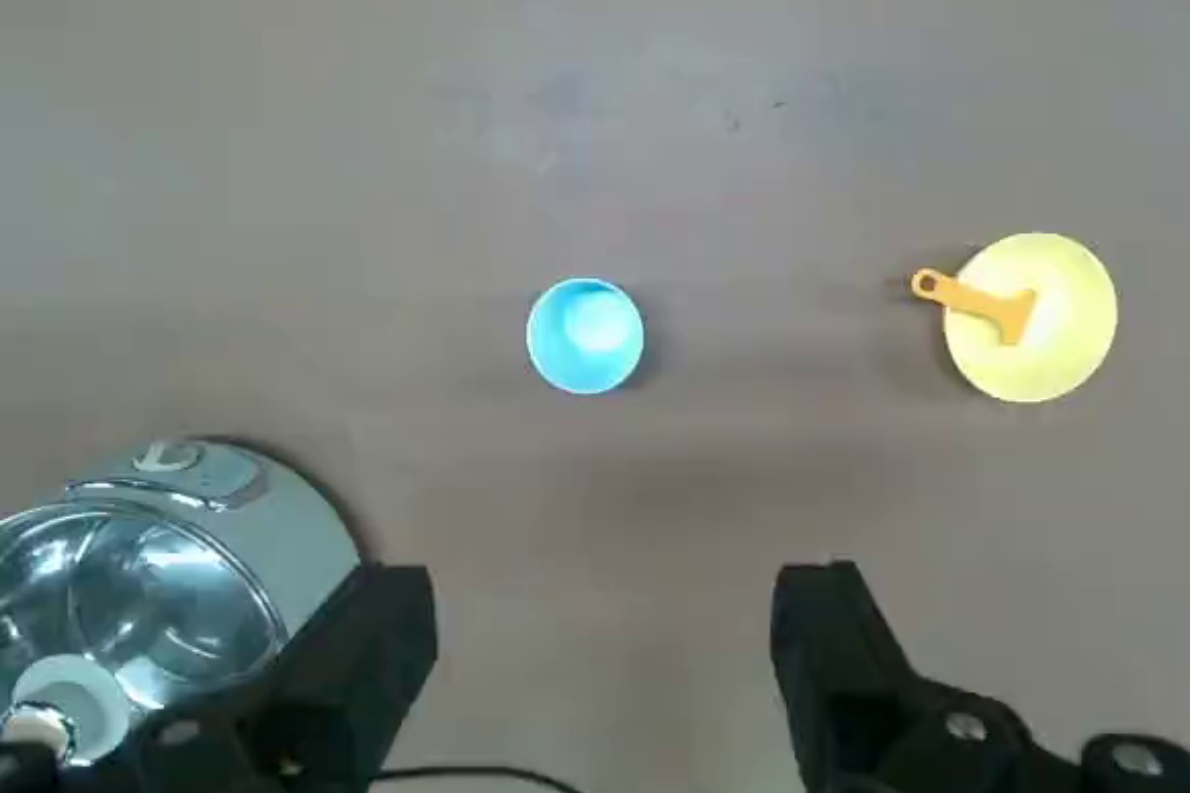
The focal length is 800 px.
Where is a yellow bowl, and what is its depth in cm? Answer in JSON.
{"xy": [1064, 335], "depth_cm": 57.9}
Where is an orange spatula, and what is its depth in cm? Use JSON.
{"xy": [978, 300], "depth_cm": 55.8}
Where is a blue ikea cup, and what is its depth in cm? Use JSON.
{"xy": [588, 335], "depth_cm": 59.6}
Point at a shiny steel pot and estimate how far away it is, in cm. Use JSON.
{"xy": [154, 558], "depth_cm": 56.9}
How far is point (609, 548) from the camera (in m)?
0.631
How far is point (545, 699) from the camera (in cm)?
65.4
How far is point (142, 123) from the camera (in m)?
0.586
